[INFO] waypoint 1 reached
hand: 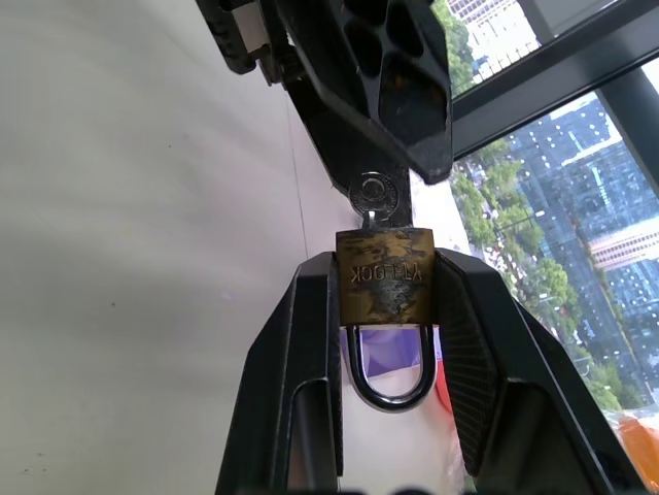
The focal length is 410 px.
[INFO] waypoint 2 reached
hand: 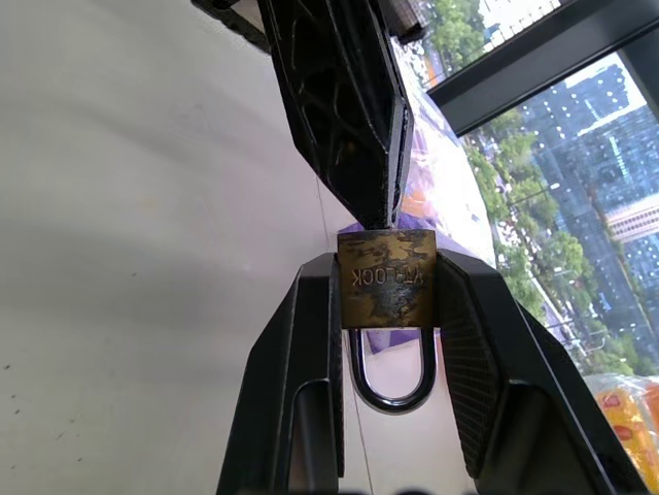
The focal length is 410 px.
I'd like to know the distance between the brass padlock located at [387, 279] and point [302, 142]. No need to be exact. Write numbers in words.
forty-one millimetres
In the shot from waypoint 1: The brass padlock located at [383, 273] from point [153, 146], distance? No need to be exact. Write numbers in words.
two hundred twelve millimetres
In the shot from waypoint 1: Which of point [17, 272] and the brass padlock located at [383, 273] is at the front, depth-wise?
the brass padlock located at [383, 273]
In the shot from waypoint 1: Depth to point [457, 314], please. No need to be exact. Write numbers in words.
seventy-six millimetres
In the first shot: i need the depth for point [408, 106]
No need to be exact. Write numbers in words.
eighty-five millimetres
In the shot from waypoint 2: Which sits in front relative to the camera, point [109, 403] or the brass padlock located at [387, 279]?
the brass padlock located at [387, 279]
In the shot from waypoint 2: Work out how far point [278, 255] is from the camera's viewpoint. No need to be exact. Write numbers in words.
two hundred ninety-eight millimetres
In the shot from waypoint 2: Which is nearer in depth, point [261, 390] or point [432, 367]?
point [261, 390]
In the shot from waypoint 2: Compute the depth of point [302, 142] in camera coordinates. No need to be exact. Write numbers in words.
one hundred three millimetres
